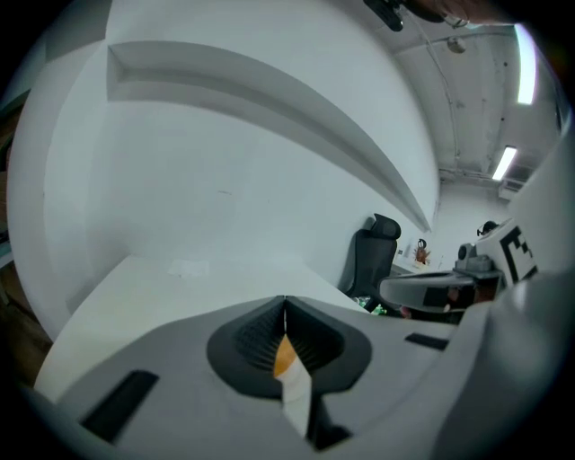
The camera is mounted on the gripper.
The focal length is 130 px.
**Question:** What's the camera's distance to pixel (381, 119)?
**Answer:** 21.6 in

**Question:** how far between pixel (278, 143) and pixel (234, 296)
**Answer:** 22.1 in

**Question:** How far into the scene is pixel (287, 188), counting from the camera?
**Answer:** 21.8 in

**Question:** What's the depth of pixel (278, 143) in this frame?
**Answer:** 19.1 in

